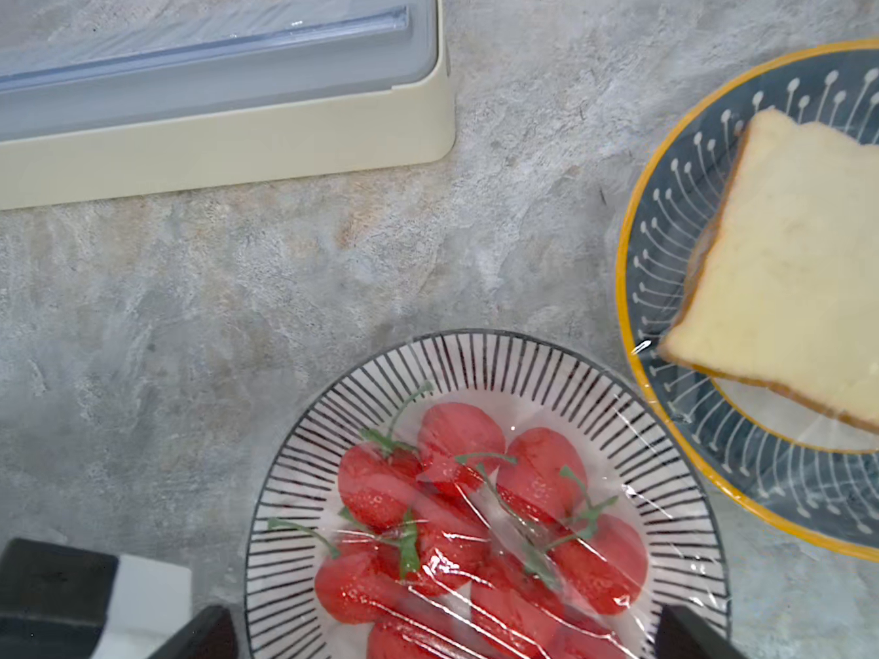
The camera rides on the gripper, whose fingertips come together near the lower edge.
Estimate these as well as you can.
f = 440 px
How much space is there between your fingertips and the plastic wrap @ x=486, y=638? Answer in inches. ~4.2 inches
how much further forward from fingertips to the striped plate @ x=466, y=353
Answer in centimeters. ~12.8 centimeters
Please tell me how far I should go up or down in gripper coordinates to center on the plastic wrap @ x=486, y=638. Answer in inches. 3.5 inches down
